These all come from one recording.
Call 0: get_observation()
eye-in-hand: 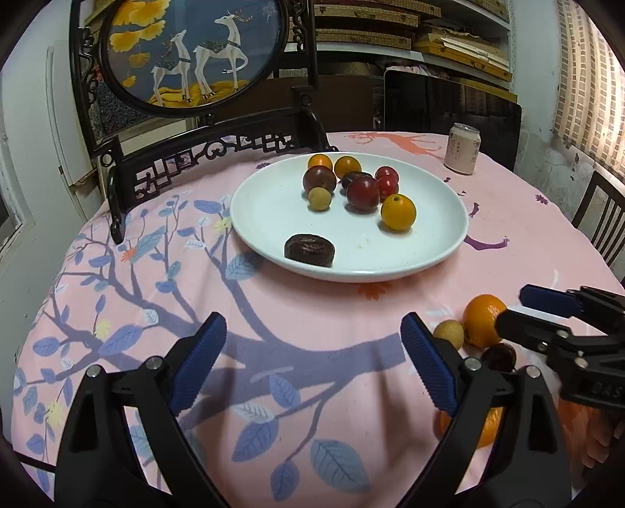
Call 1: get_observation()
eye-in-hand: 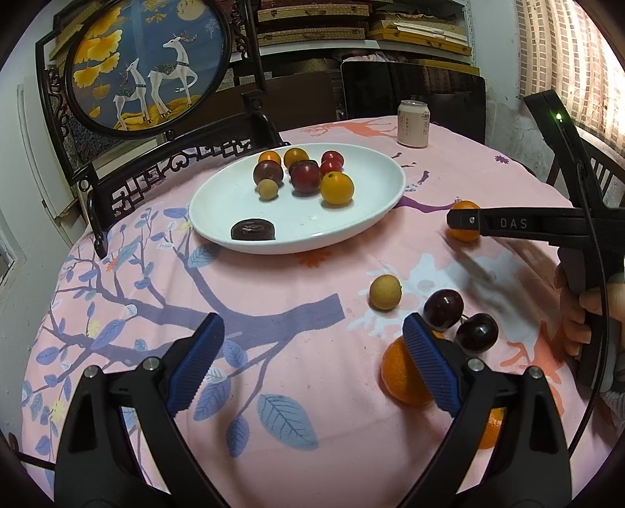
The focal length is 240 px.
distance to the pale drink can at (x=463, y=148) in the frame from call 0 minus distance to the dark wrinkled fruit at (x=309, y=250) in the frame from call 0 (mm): 171
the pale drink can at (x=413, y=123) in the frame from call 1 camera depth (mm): 379
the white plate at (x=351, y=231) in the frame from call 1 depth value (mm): 190
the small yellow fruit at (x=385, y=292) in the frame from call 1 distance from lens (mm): 158
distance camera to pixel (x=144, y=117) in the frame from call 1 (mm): 278
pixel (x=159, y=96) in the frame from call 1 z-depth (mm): 277
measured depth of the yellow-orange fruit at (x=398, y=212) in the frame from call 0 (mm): 218
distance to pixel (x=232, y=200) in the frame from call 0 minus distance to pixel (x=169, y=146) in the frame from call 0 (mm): -61
